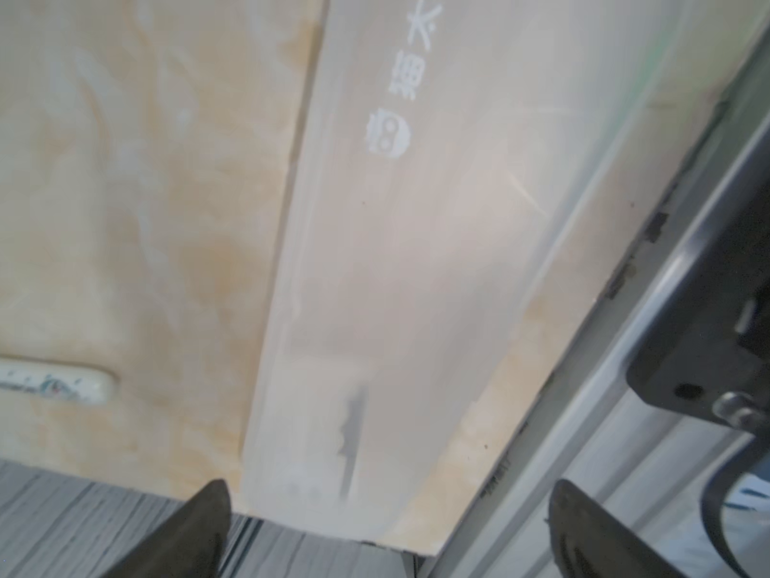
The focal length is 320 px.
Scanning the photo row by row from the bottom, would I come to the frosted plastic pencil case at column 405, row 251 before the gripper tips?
No
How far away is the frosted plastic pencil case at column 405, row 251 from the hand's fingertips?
Around 6.8 centimetres
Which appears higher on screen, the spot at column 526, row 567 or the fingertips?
The fingertips
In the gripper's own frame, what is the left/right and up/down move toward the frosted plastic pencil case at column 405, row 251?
Right 1.0 centimetres and up 5.3 centimetres
